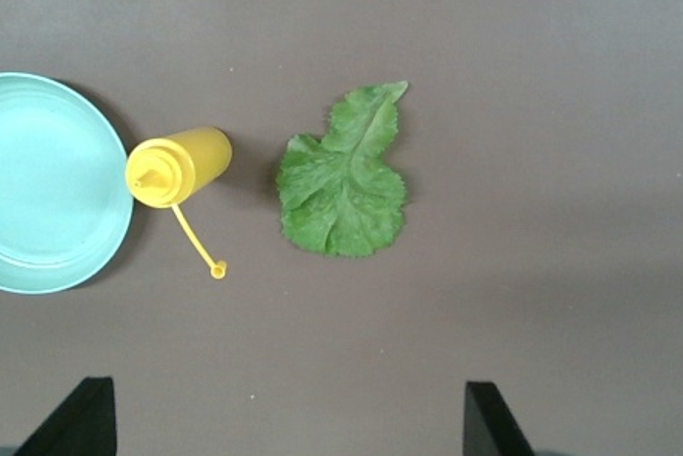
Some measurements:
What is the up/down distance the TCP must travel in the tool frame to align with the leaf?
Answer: Estimate: 17 mm up.
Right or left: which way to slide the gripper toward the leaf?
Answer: Should be right.
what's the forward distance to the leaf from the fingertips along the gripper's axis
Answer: Looks like 370 mm.
